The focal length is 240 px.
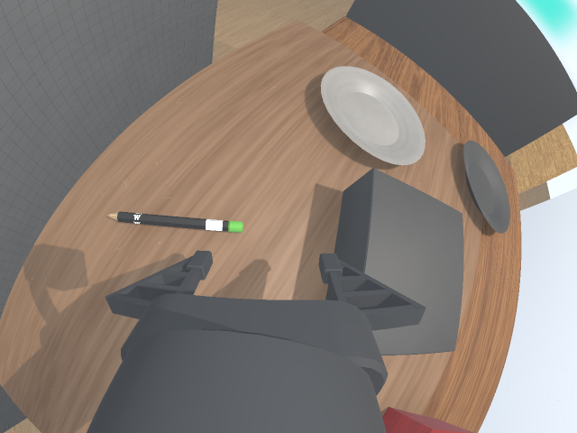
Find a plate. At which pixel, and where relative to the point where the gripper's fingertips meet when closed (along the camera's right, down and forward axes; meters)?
[373,115], offset (0.111, -0.141, 0.113)

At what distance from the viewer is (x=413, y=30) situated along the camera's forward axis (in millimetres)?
346

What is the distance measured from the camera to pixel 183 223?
0.15m

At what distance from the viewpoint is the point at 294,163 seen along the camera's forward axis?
19.7 cm

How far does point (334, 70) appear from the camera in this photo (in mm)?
227

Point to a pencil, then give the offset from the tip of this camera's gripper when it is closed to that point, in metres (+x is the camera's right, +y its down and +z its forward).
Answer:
(178, 222), offset (-0.063, -0.020, 0.021)

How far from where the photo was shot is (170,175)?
164 millimetres

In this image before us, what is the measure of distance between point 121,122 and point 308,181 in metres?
0.48

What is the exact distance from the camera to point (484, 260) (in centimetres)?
24.9

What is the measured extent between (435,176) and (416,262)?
163mm

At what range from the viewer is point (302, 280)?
17.1 cm

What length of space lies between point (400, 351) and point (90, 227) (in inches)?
9.40

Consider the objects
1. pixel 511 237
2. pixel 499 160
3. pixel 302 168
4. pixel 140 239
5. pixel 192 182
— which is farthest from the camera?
pixel 499 160

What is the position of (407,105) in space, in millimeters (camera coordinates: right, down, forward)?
(153, -142, 251)

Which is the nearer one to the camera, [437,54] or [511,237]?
[511,237]

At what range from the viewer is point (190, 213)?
162mm

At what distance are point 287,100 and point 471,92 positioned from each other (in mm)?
500

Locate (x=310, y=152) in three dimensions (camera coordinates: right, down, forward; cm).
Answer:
(2.0, -5.7, 20.5)

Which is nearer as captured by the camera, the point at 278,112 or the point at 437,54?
the point at 278,112

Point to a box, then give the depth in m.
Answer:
[406,257], 0.146 m
